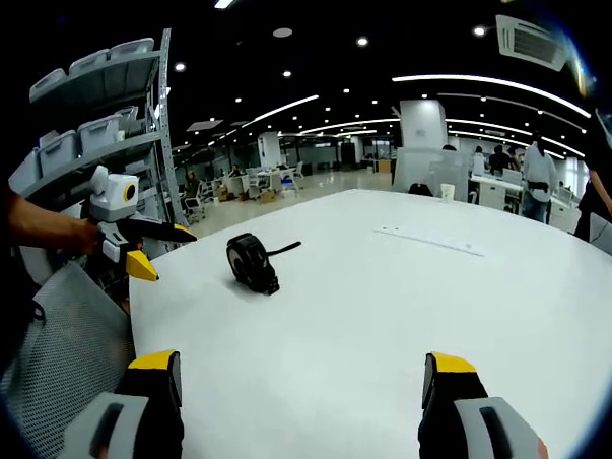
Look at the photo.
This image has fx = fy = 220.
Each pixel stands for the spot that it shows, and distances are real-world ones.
Say how far point x=369, y=173 is from point x=363, y=119.
157.3 cm
what's the real distance point x=259, y=121 to point x=399, y=260
606.9 cm
Estimate the distance between the camera and point x=270, y=246.
51.5 cm
depth of point x=363, y=119 relative to point x=399, y=260, how much more
487.3 cm
depth of point x=369, y=173
541.6 cm
In terms of depth, which comes first from the camera: point x=259, y=121 or point x=375, y=276?
point x=375, y=276
